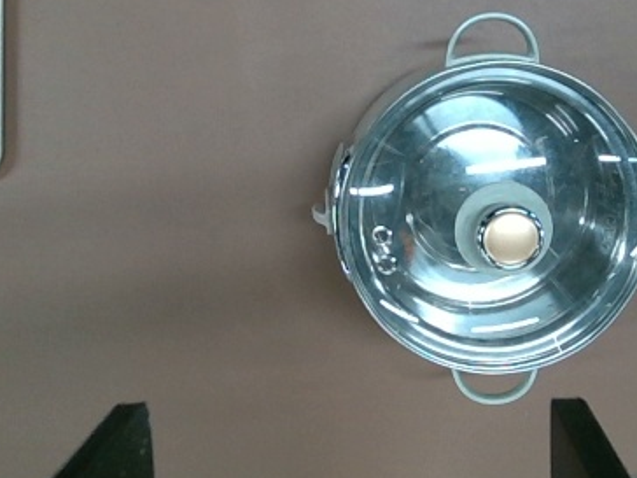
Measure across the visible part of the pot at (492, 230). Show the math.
Physical size: about 23.8 cm
Opposite edges: (380, 324), (604, 100)
Apparent size = sqrt((604 - 380)^2 + (324 - 100)^2) = 317 px
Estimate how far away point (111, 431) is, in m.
0.131
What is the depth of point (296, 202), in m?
0.636
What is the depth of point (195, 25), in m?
0.614
